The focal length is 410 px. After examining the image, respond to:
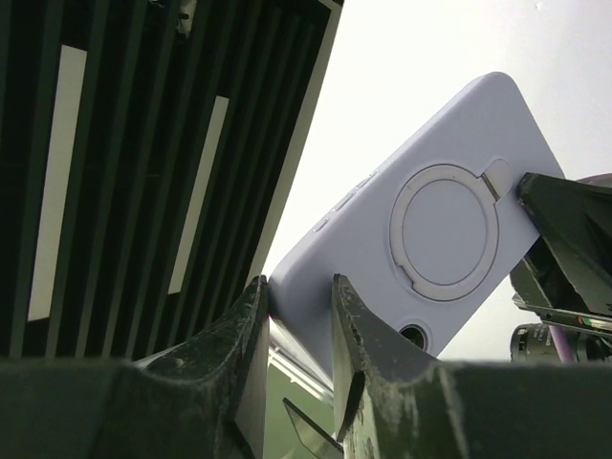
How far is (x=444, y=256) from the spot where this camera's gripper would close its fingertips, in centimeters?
6.3

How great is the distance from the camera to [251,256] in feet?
9.510

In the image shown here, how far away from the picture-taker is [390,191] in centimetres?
16.0

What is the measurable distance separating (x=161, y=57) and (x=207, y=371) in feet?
5.861

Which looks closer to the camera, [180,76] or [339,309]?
[339,309]

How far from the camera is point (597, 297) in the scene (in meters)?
0.191

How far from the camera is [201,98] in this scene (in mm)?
1976

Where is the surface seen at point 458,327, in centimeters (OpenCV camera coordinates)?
(6.4, 4.1, 17.4)

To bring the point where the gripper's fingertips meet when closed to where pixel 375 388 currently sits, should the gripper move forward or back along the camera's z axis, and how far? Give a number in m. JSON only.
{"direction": "back", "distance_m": 0.092}

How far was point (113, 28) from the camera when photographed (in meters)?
1.504

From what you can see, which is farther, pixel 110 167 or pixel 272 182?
pixel 272 182

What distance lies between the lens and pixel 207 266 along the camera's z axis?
2.577 m

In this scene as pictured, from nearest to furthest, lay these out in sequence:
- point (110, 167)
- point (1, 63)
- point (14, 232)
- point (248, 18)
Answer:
point (1, 63)
point (14, 232)
point (110, 167)
point (248, 18)

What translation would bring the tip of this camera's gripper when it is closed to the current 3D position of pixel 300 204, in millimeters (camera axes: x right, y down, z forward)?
(-10, -75, 759)

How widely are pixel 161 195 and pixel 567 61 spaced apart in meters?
1.805

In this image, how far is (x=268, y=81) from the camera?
7.643ft

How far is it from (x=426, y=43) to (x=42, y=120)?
1.339 m

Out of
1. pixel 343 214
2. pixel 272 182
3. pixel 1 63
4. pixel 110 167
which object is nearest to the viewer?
pixel 343 214

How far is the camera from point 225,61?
2009 mm

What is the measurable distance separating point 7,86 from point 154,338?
161.9 centimetres

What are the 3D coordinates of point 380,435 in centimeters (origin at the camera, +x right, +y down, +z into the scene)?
(1.1, 3.0, 6.0)

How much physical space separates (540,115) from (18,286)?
73.45 inches

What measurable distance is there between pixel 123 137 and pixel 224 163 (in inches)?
25.44

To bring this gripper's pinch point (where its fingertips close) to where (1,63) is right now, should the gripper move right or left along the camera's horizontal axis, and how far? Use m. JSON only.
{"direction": "left", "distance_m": 0.930}

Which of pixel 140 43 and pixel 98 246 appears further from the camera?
pixel 98 246

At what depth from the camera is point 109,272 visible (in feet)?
6.827

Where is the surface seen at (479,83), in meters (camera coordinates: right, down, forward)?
(0.075, -0.063, 0.180)
